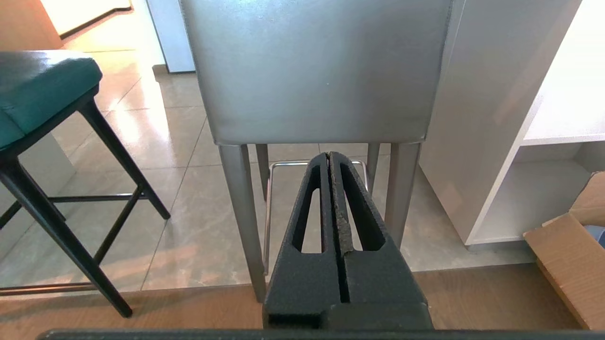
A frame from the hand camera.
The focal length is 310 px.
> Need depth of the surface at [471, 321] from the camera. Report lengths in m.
I'd estimate 0.79 meters.
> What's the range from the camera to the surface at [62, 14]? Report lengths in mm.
Looks like 2948 millimeters.
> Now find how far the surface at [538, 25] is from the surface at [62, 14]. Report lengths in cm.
I'd say 388 centimeters.
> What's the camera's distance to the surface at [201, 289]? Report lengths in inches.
35 inches.
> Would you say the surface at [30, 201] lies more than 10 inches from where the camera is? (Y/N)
Y
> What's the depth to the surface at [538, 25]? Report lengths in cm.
The surface at [538, 25] sits about 56 centimeters away.
